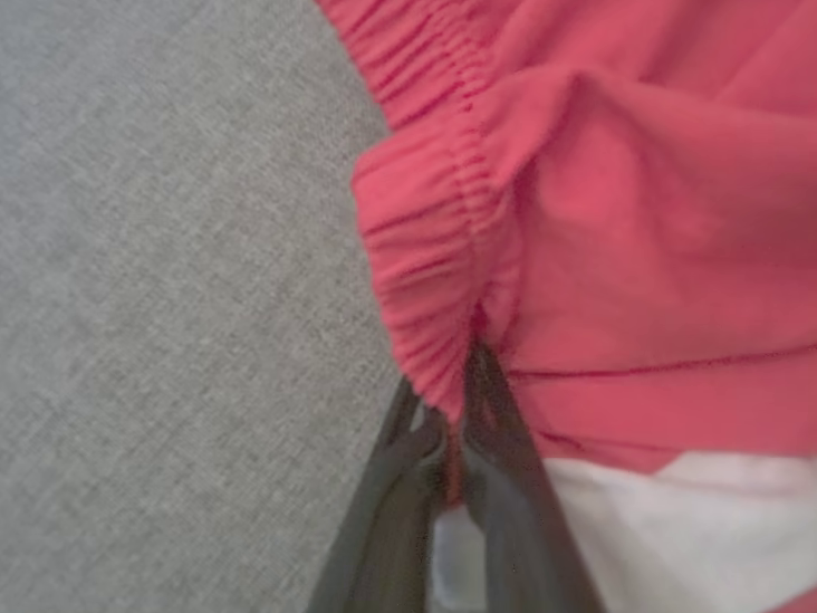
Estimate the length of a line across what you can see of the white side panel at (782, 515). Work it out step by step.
True span: about 2.3 cm
Edges: (782, 458), (782, 603)
Span in pixels = 603 - 458 = 145 px
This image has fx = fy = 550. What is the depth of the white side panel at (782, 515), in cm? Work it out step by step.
Distance from the camera = focal length * true span / span in pixels = 550 * 2.3 / 145 = 8.7 cm
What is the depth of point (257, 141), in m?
0.114
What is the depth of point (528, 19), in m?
0.083
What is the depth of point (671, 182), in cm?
8.0
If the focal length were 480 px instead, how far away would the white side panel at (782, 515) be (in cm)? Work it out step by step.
Distance from the camera = focal length * true span / span in pixels = 480 * 2.3 / 145 = 7.6 cm
